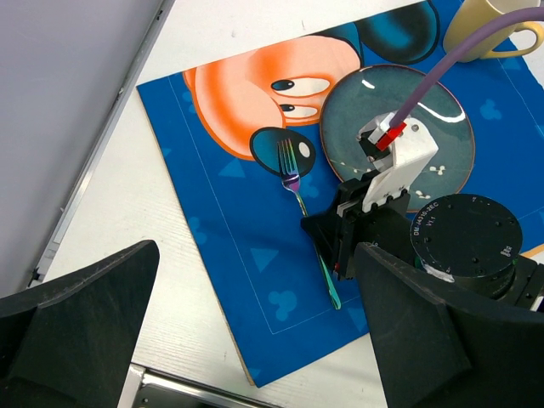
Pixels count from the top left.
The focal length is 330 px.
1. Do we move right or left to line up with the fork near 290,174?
To grasp the fork near 290,174, the jaws have to slide right.
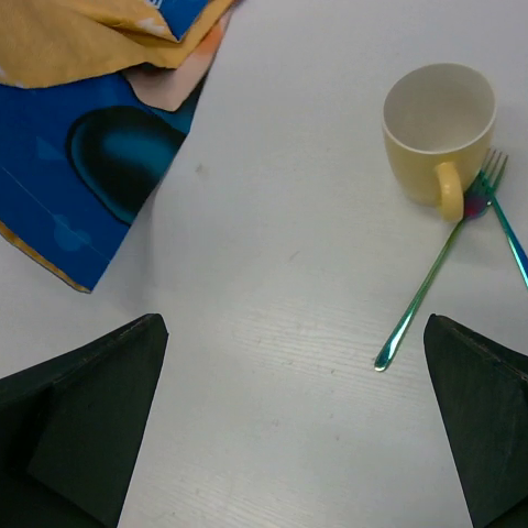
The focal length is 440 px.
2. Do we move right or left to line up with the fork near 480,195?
To grasp the fork near 480,195, the jaws have to slide right.
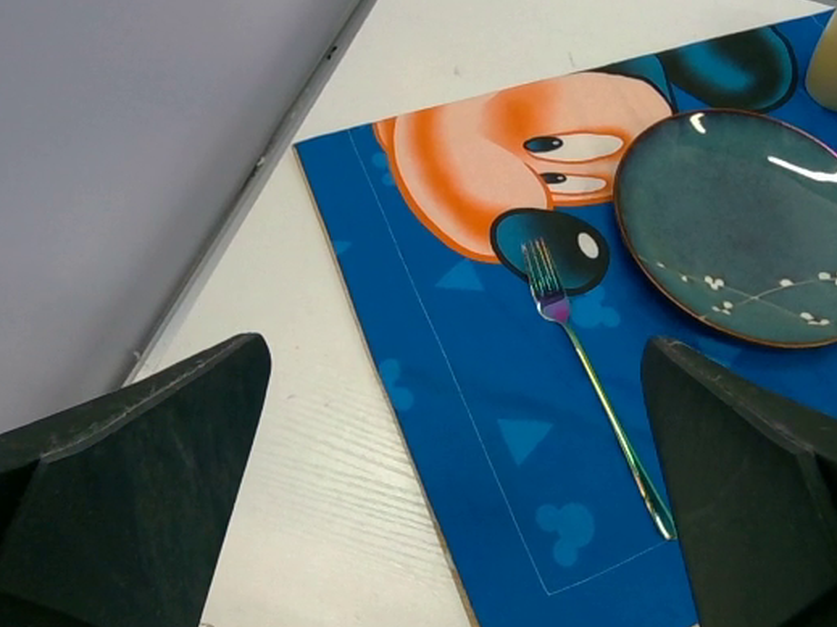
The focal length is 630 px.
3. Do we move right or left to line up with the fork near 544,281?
To grasp the fork near 544,281, the jaws have to slide right.
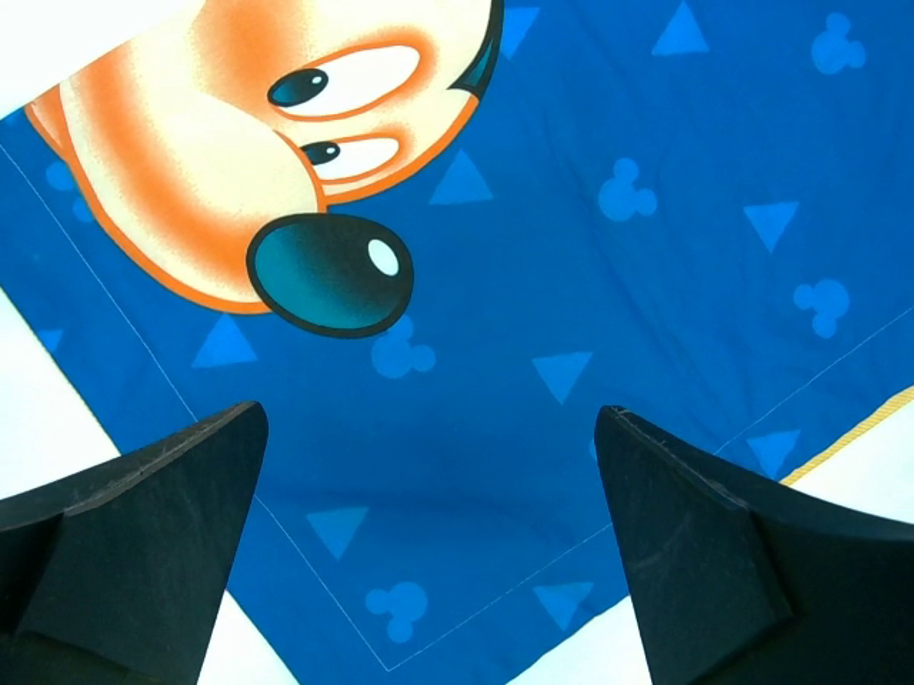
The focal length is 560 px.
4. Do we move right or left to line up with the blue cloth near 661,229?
To grasp the blue cloth near 661,229, the jaws have to slide right.
